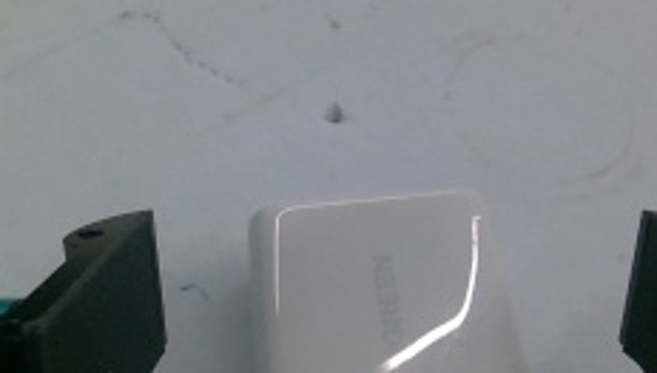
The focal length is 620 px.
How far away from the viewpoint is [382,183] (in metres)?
0.15

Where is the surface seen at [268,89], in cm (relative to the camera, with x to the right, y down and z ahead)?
(-1.6, -2.6, 17.0)

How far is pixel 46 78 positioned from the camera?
0.563ft

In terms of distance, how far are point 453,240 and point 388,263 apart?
0.51 inches

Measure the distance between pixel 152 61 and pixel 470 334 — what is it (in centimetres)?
11.8

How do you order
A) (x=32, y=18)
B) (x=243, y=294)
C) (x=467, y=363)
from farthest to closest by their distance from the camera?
(x=32, y=18)
(x=243, y=294)
(x=467, y=363)

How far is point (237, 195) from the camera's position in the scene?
5.95 inches

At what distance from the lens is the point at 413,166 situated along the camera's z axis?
6.14 inches

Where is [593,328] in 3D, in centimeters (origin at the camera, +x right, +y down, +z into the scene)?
(5.8, 3.1, 13.3)

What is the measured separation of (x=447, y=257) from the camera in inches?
4.37

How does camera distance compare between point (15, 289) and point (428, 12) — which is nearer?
point (15, 289)

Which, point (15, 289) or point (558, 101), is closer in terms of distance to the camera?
point (15, 289)

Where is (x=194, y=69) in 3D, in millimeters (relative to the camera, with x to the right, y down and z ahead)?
(-37, -32, 173)

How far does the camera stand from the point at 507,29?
183 mm

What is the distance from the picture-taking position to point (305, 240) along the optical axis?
0.11 metres

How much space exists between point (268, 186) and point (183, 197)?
0.02m

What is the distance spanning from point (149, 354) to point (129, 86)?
9.0 centimetres

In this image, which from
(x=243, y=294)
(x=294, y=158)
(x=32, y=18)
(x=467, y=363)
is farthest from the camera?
(x=32, y=18)

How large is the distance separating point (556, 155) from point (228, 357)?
0.314 ft

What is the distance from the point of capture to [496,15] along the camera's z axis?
18.6cm

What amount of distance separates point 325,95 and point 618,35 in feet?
0.29

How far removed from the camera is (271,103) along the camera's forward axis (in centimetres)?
16.7

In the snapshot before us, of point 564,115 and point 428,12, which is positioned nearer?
point 564,115
